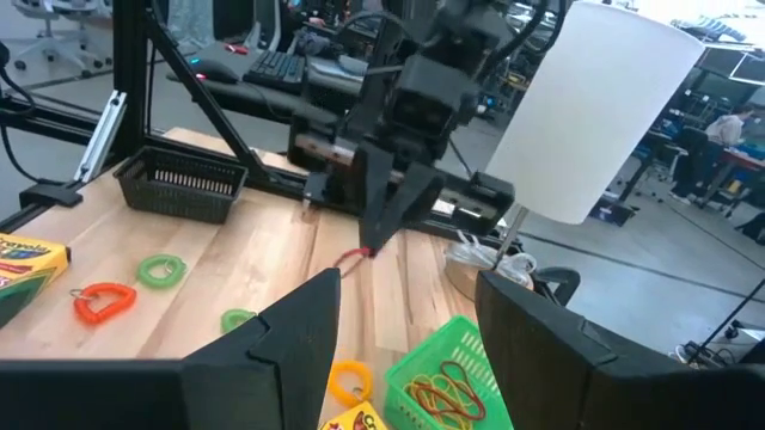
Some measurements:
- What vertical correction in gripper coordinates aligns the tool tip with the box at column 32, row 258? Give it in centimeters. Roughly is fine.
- 12 cm down
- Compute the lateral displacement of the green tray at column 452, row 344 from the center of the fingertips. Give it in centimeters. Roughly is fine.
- 7 cm to the right
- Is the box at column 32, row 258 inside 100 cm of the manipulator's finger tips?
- Yep
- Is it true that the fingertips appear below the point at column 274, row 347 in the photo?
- Nope
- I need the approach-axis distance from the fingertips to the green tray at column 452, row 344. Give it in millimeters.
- 282 mm
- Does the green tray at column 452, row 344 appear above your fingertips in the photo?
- Nope
